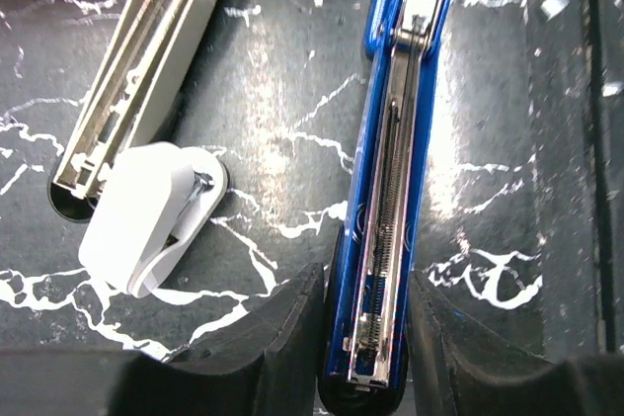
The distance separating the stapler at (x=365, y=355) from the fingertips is three centimetres.
